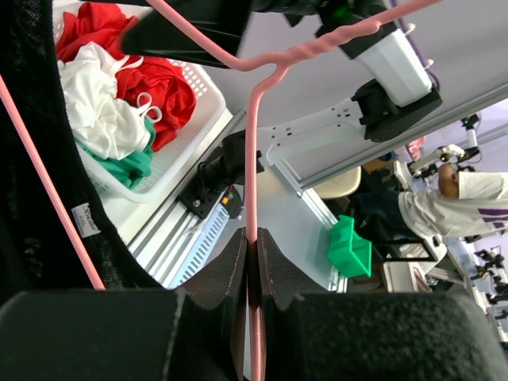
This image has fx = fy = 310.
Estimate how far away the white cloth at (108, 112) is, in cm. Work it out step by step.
Real size ≈ 15.7 cm
Edges: (82, 46), (126, 155)
Apparent size = √((126 - 82)² + (155 - 46)²) = 118 px
Distance from the camera = focal length × real size / apparent size = 310 × 15.7 / 118 = 41.2 cm
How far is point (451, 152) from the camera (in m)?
1.799
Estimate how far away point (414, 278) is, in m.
2.220
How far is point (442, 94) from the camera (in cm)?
71.4
